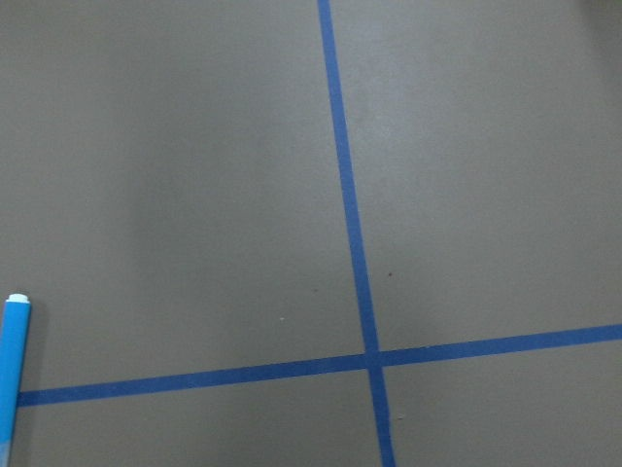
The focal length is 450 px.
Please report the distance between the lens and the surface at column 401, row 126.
13.7 inches

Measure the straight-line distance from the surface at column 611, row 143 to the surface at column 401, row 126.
6.0 inches

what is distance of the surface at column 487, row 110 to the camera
13.6 inches

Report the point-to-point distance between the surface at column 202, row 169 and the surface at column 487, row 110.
8.9 inches

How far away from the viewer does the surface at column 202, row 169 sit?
14.0 inches

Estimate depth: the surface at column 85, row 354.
12.9 inches

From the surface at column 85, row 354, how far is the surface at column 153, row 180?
5.5 inches

